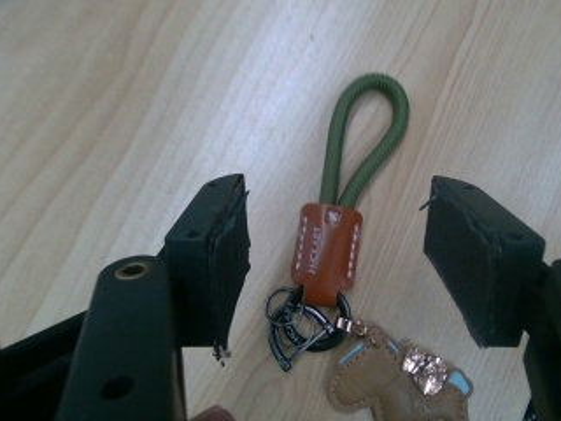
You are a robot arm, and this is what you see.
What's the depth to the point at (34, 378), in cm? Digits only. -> 6.8
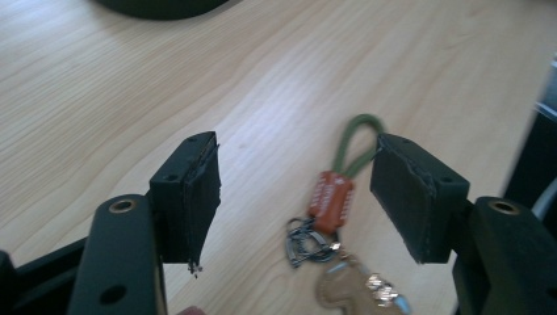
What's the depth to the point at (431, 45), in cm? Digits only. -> 28.4
